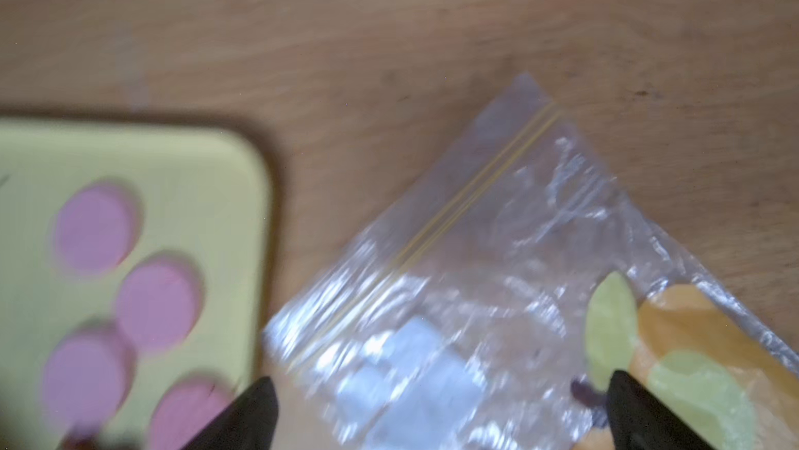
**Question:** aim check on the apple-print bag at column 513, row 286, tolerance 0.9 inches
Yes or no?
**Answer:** No

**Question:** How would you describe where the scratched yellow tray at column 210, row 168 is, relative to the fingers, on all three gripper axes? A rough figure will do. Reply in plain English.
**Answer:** 5 inches to the left, 1 inch up and 4 inches forward to get there.

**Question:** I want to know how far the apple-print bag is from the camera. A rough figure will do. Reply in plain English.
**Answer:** Close to 7 inches.

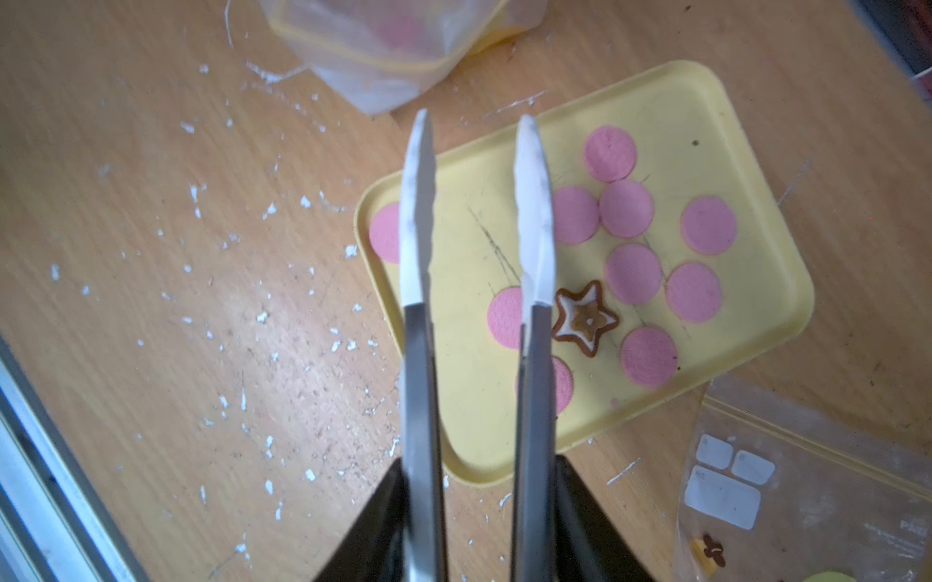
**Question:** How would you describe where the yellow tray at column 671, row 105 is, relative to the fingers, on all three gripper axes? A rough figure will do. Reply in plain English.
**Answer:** 6 inches to the right, 4 inches up and 9 inches forward to get there.

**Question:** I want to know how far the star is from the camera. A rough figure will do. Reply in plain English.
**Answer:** Close to 9 inches.

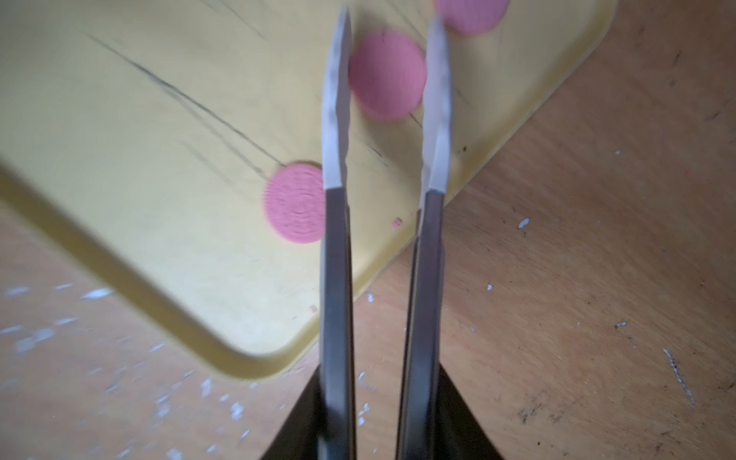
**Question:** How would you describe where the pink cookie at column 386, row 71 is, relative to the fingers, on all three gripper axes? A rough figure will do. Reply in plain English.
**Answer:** 0 inches to the right, 4 inches up and 4 inches forward to get there.

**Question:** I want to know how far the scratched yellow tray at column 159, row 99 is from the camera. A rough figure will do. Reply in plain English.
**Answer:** Close to 5 inches.

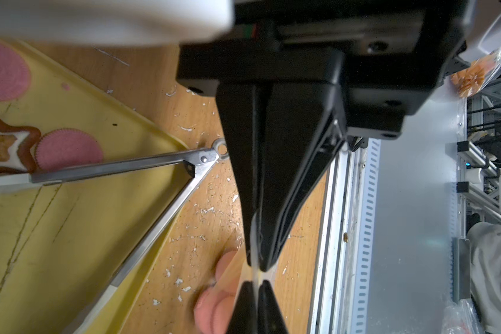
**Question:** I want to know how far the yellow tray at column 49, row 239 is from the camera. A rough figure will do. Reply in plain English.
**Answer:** Close to 6 inches.

